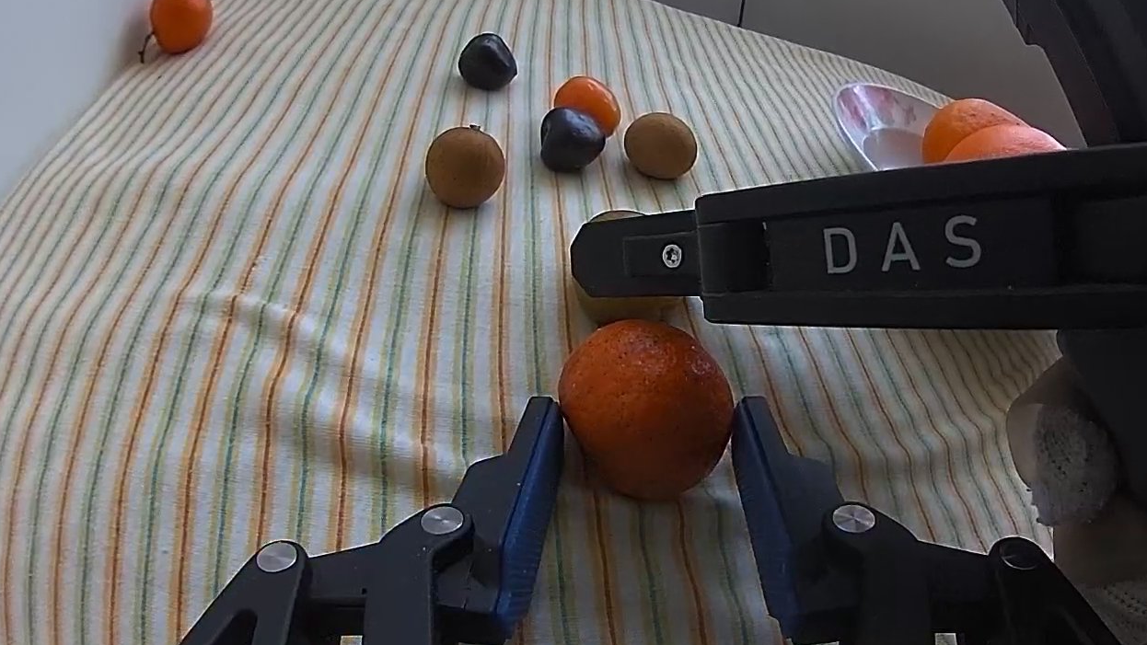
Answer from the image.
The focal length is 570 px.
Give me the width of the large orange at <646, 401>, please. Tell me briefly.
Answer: Somewhere near 3.2 centimetres.
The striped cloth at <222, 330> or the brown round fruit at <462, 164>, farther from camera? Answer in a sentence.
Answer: That's the brown round fruit.
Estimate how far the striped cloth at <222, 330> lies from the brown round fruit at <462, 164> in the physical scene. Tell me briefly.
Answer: Around 8.6 centimetres, point to point.
